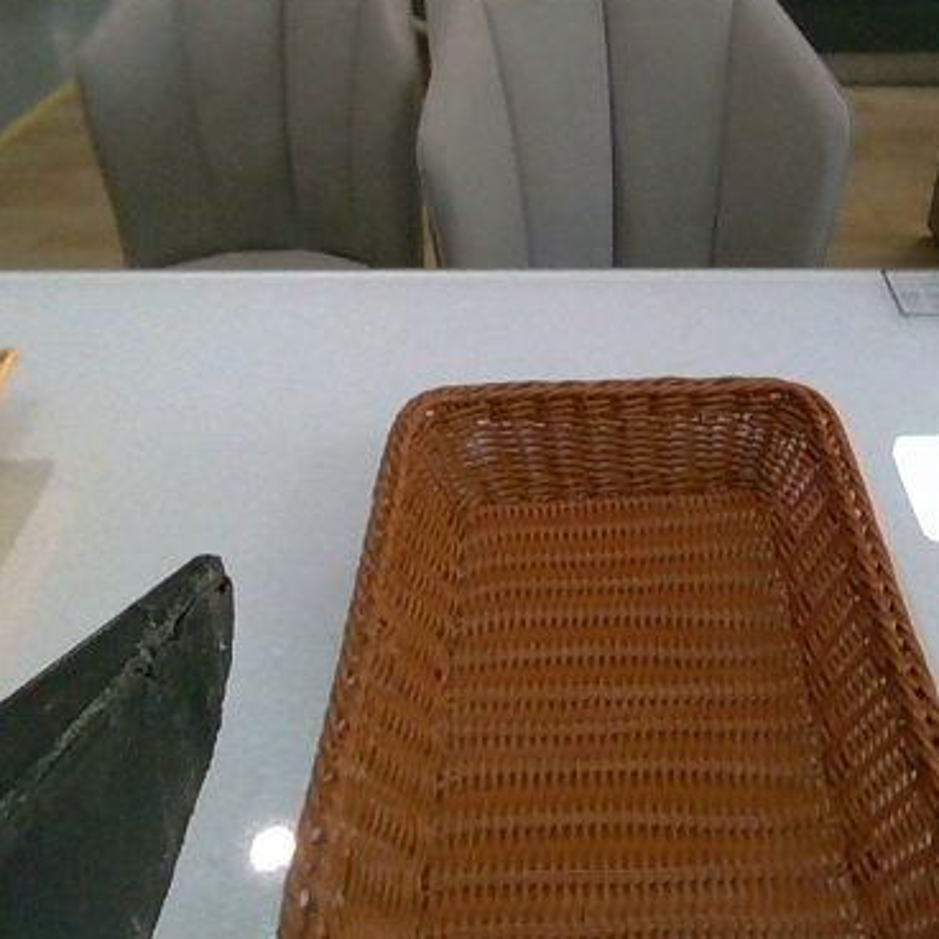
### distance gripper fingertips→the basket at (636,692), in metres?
0.399 metres

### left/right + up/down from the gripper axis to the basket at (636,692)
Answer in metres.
0.023 metres to the right / 0.303 metres down

